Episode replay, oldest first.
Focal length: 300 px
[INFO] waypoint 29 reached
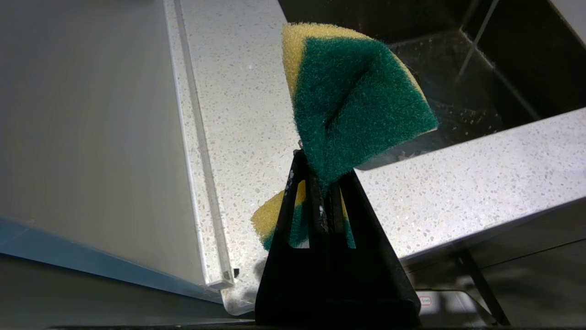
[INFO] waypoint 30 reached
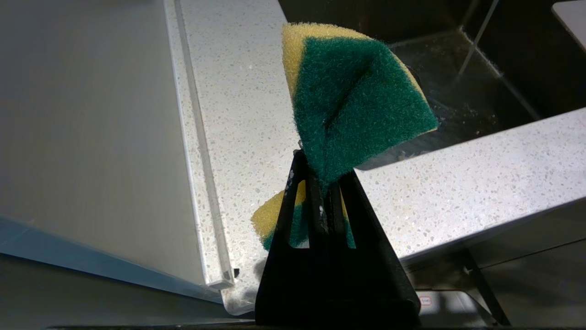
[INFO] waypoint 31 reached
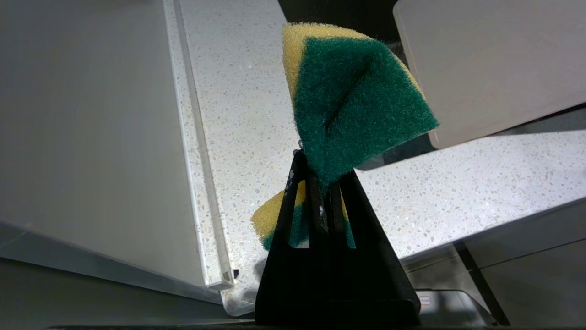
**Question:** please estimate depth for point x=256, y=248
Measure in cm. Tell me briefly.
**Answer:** About 30.0 cm.

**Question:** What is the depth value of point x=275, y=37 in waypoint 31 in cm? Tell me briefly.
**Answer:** Its depth is about 45.1 cm.

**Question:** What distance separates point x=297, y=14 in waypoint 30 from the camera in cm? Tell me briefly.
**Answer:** Maybe 59.7 cm.

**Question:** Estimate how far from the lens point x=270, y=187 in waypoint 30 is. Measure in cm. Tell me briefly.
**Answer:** Roughly 33.1 cm.

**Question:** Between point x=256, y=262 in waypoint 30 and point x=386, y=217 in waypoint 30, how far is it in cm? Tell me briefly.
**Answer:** Around 14.1 cm.

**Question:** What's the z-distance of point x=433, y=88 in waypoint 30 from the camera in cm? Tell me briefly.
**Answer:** That's 67.9 cm.

